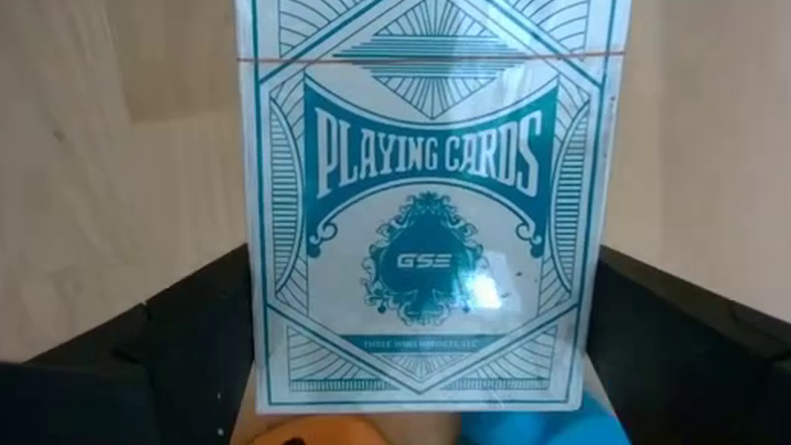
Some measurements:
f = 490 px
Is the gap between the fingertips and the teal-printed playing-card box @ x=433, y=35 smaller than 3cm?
no
